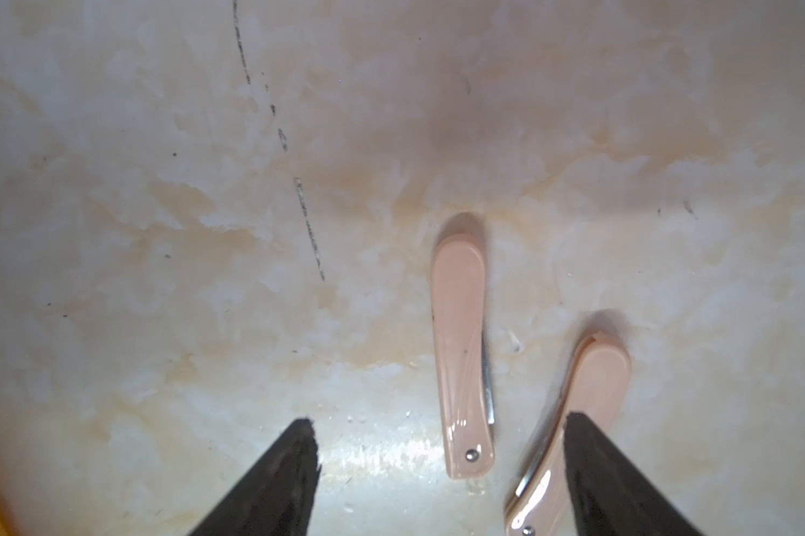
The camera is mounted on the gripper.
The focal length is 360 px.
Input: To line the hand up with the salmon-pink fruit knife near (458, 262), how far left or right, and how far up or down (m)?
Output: right: 0.010 metres / up: 0.013 metres
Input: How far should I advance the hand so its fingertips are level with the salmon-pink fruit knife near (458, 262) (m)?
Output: 0.069 metres
